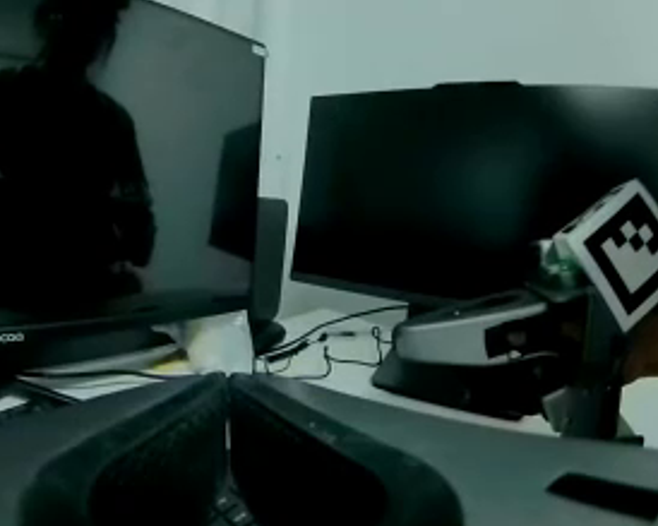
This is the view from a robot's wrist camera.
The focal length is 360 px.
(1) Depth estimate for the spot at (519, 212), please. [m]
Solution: 0.502 m
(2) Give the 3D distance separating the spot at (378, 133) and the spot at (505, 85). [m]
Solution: 0.202 m
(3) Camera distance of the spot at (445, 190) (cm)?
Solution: 53.4 cm
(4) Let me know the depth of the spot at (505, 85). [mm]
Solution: 491 mm
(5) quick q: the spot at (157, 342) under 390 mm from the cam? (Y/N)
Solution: N
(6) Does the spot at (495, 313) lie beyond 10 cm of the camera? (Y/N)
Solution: Y
